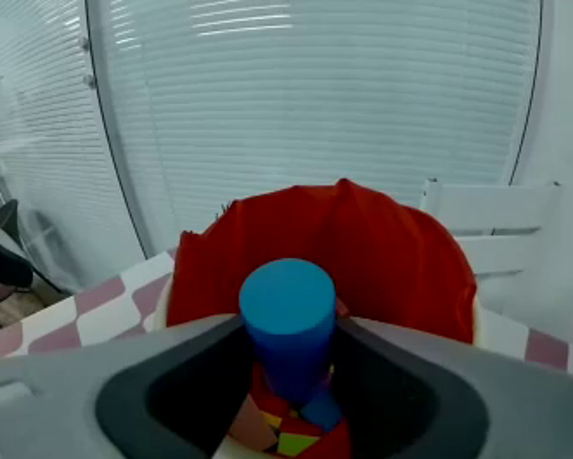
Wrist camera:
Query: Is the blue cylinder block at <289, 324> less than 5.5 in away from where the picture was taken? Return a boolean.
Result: true
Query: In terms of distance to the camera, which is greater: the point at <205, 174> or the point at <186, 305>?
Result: the point at <205, 174>
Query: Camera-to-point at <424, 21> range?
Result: 14.7 in
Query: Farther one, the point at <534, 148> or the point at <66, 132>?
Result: the point at <66, 132>
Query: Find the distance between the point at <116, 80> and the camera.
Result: 23.0 in
